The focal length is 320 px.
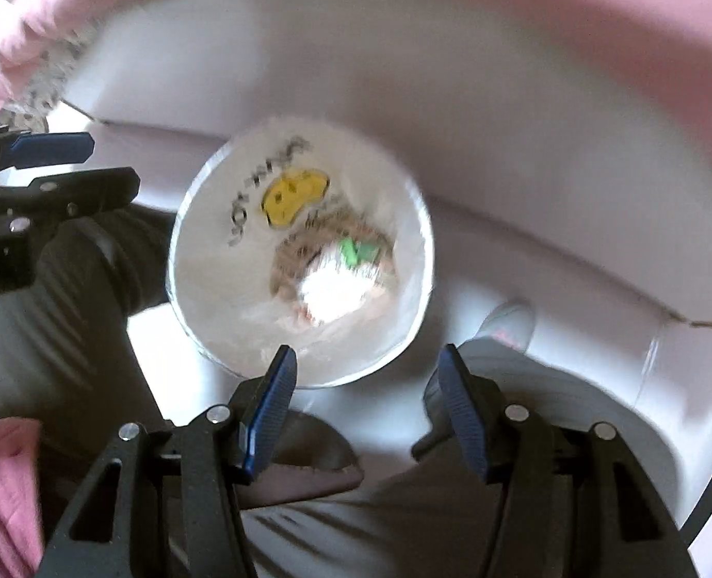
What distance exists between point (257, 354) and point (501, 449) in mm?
282

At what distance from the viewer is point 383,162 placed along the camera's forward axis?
258 millimetres

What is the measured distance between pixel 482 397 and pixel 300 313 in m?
0.437

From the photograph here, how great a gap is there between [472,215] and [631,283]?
0.356m

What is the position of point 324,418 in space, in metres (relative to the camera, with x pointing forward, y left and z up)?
(0.541, 0.059, -0.237)

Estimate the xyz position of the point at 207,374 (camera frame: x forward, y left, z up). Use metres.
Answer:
(0.605, 0.317, -0.184)

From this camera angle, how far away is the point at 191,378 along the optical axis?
0.611 meters

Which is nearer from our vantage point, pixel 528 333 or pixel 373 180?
pixel 373 180

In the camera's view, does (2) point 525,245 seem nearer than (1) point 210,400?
Yes

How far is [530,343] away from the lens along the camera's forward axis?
1.613 feet

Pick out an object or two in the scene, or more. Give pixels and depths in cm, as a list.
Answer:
- grey slipper (506,325): 46.7 cm

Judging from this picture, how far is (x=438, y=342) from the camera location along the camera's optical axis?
0.517 m

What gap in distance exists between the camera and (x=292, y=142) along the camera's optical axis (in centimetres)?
30.2

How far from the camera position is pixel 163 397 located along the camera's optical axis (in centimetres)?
62.0

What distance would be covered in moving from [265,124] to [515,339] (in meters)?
0.460

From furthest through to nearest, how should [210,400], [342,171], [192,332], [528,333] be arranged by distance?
[210,400], [528,333], [342,171], [192,332]

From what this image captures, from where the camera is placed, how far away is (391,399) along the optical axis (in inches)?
20.73

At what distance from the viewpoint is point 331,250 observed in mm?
531
